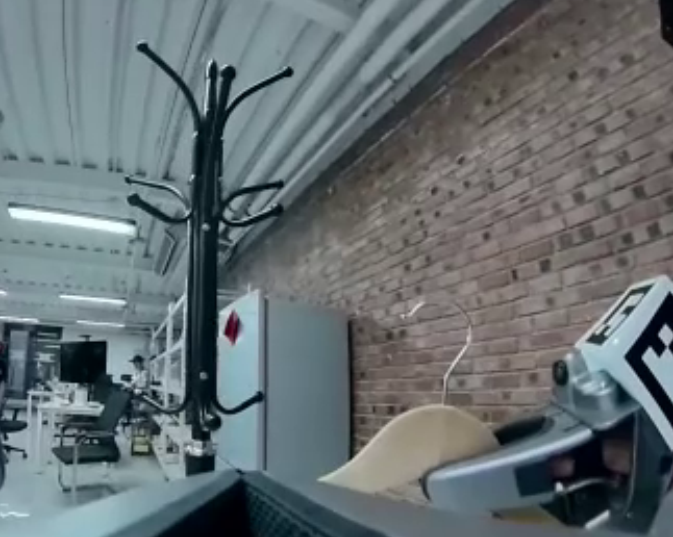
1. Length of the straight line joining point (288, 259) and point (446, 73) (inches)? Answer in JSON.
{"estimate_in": 63.4}
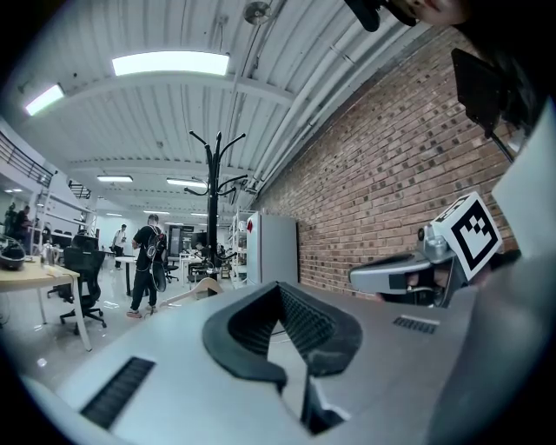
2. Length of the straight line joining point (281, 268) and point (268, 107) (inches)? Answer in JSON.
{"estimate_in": 85.3}
